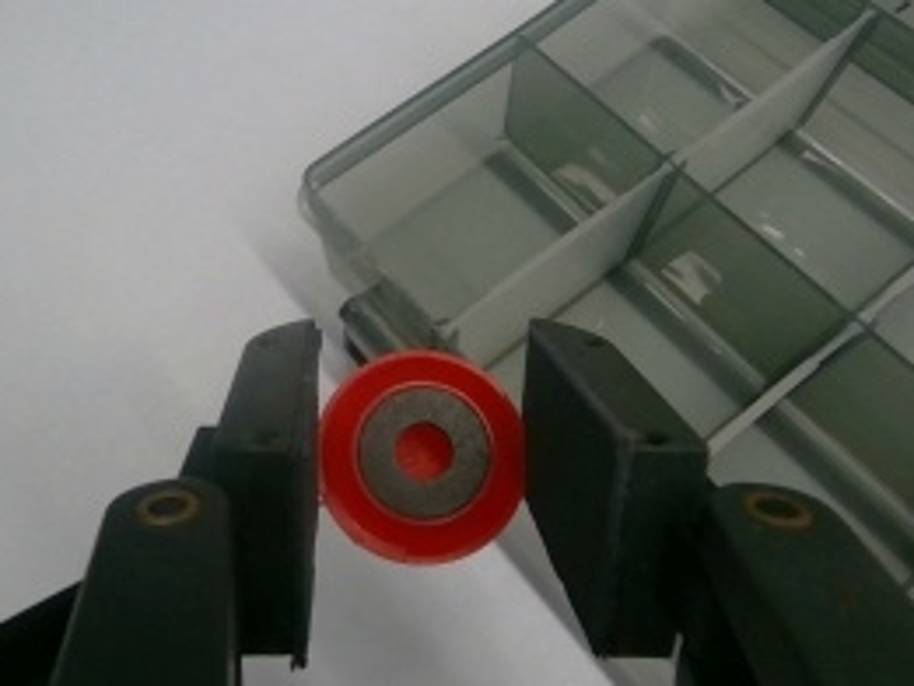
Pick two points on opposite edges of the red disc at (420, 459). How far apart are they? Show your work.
Physical size ~ 2.4 cm
Opposite edges: (420, 355), (420, 561)
Apparent size = 561 - 355 = 206 px
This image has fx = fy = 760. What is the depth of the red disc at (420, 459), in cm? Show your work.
Distance from the camera = focal length * physical size / apparent size = 760 * 2.4 / 206 = 8.9 cm
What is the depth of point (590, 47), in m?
0.206
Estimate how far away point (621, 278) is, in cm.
19.4
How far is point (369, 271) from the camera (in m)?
0.158
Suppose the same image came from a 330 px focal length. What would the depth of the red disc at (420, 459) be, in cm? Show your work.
Distance from the camera = focal length * physical size / apparent size = 330 * 2.4 / 206 = 3.8 cm
